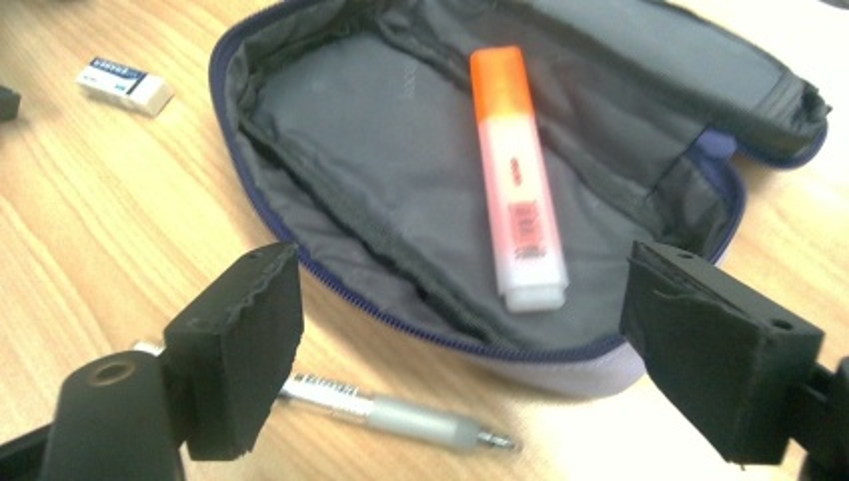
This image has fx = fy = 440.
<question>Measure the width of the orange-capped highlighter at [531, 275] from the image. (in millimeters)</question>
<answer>about 25 millimeters</answer>
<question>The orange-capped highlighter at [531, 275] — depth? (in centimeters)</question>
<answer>about 15.9 centimeters</answer>
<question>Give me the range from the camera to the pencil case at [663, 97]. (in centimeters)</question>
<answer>about 17.7 centimeters</answer>
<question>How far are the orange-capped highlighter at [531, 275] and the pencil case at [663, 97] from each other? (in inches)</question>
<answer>about 3.7 inches</answer>
